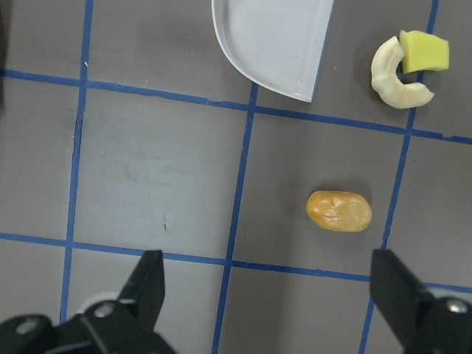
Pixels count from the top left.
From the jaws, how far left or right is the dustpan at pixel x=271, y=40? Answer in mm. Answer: right: 21
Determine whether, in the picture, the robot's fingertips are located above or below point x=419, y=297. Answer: above
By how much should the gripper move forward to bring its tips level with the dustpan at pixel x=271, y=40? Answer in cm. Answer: 36.3
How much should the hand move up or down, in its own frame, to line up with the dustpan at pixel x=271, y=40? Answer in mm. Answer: up: 157
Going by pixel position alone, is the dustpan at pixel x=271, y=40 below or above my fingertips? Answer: above
